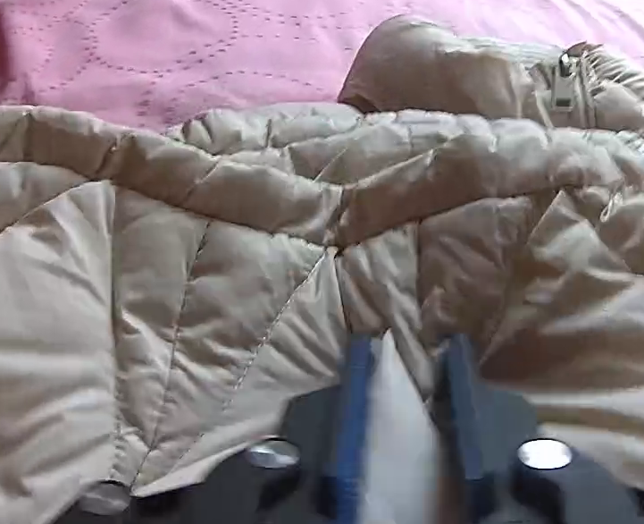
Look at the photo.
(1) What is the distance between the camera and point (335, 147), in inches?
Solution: 6.7
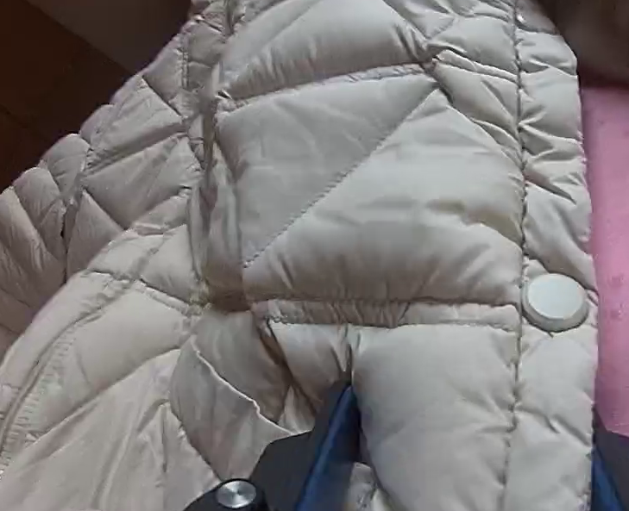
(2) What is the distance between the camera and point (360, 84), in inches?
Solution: 5.3
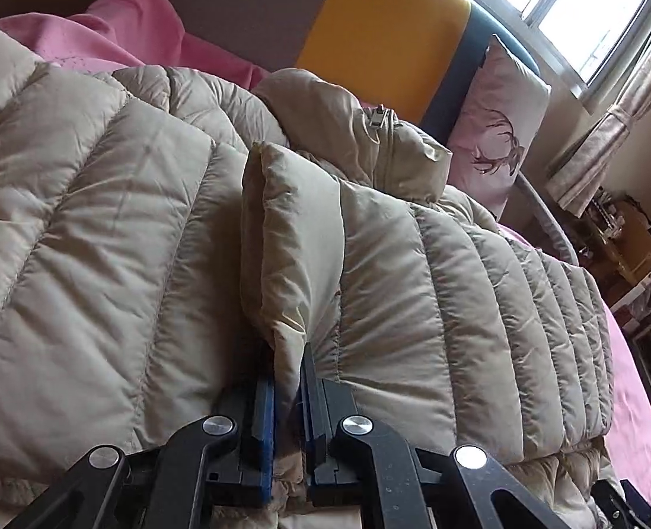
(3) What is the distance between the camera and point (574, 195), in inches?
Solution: 53.3
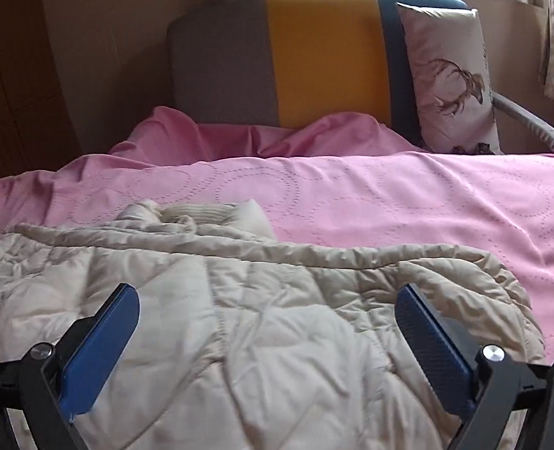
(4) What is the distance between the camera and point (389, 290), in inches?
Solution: 7.7
